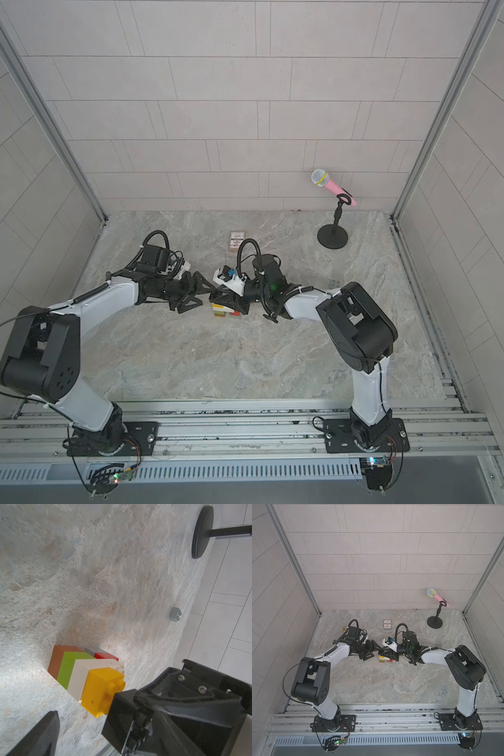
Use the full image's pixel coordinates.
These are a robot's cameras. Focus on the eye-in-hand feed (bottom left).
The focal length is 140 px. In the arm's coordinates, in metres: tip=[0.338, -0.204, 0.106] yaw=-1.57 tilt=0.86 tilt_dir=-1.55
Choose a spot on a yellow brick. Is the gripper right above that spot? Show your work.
Yellow brick: pixel (100, 689)
Where the gripper would land: (42, 662)
Offset right in the picture ≈ 0.011 m
Offset up in the picture ≈ 0.002 m
Picture right, in the arm's axes = (cos(yaw), sin(yaw)) = (cos(-1.57), sin(-1.57)) = (0.001, -1.000)
Picture up, in the arm's axes = (-sin(yaw), cos(yaw)) = (1.000, 0.001)
Move = offset right * picture right + offset up * picture up = 0.011 * (0.001, -1.000) + 0.002 * (1.000, 0.001) = (0.002, -0.011) m
Goal = tip + move = (0.338, -0.204) + (0.002, -0.011) = (0.340, -0.215) m
Distance to move = sqrt(0.002^2 + (-0.011)^2) = 0.011 m
Lined up (within 0.02 m)? 0.011 < 0.02, so yes
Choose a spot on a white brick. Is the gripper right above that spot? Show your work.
White brick: pixel (83, 674)
Where the gripper would land: (42, 662)
Offset right in the picture ≈ 0.011 m
Offset up in the picture ≈ 0.006 m, ignoring height (the point only appears below the landing spot because of the viewpoint)
Picture right, in the arm's axes = (cos(yaw), sin(yaw)) = (cos(-1.57), sin(-1.57)) = (0.001, -1.000)
Picture up, in the arm's axes = (-sin(yaw), cos(yaw)) = (1.000, 0.001)
Move = offset right * picture right + offset up * picture up = 0.011 * (0.001, -1.000) + 0.006 * (1.000, 0.001) = (0.006, -0.011) m
Goal = tip + move = (0.338, -0.204) + (0.006, -0.011) = (0.344, -0.215) m
Distance to move = sqrt(0.006^2 + (-0.011)^2) = 0.013 m
Lined up (within 0.02 m)? 0.013 < 0.02, so yes
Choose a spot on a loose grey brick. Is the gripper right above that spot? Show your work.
Loose grey brick: pixel (175, 614)
Where the gripper would land: (42, 662)
Offset right in the picture ≈ 0.379 m
Offset up in the picture ≈ -0.039 m, ignoring height (the point only appears above the landing spot because of the viewpoint)
Picture right, in the arm's axes = (cos(yaw), sin(yaw)) = (cos(-1.57), sin(-1.57)) = (0.001, -1.000)
Picture up, in the arm's axes = (-sin(yaw), cos(yaw)) = (1.000, 0.001)
Move = offset right * picture right + offset up * picture up = 0.379 * (0.001, -1.000) + (-0.039) * (1.000, 0.001) = (-0.039, -0.379) m
Goal = tip + move = (0.338, -0.204) + (-0.039, -0.379) = (0.299, -0.583) m
Distance to move = sqrt((-0.039)^2 + (-0.379)^2) = 0.381 m
Lined up (within 0.02 m)? 0.381 >= 0.02, so no
